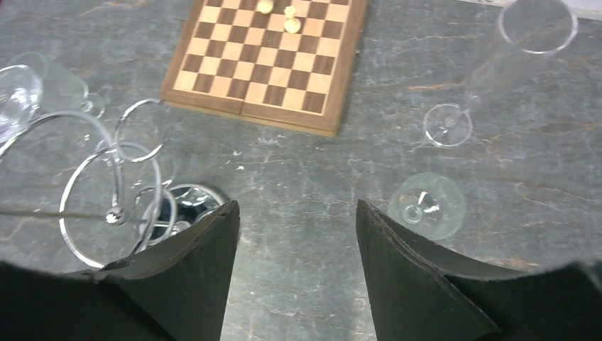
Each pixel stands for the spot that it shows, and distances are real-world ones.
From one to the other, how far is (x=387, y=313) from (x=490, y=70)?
0.28 m

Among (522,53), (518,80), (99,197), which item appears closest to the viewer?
(522,53)

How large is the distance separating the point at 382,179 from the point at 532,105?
234mm

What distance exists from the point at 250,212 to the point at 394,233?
361mm

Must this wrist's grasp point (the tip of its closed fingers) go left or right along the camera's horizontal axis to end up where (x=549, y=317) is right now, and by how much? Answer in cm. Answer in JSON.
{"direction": "right", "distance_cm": 3.3}

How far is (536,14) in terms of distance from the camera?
0.25 metres

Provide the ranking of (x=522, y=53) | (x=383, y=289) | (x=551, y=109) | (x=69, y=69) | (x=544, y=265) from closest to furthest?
(x=383, y=289)
(x=522, y=53)
(x=544, y=265)
(x=551, y=109)
(x=69, y=69)

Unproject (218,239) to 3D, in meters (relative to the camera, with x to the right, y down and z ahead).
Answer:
(-0.029, 0.025, 0.111)

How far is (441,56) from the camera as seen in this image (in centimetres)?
45.9

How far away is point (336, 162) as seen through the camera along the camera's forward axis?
44.4 cm

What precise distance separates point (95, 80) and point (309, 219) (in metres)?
0.45

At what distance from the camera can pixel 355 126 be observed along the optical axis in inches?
17.81

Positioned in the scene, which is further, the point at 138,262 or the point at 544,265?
the point at 544,265

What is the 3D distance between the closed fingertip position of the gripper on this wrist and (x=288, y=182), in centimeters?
29.8

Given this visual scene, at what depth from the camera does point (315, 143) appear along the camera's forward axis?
1.492ft

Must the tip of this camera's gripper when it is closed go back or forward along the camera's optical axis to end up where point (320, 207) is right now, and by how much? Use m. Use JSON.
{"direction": "forward", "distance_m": 0.283}

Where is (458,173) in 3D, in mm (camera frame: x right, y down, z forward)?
(217, 3, 417)

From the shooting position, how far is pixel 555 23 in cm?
24.1

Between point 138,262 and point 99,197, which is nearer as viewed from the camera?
point 138,262

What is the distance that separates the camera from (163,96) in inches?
19.03

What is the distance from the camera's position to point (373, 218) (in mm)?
116

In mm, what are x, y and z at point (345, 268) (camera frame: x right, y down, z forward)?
(61, 130, 409)

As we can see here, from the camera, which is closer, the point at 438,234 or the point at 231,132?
the point at 438,234

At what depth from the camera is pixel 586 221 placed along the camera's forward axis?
0.38m

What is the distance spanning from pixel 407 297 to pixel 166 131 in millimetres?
491

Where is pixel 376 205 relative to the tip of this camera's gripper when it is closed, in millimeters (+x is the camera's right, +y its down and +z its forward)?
(107, 30, 273)

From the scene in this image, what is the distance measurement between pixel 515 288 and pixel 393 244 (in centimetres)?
4.8
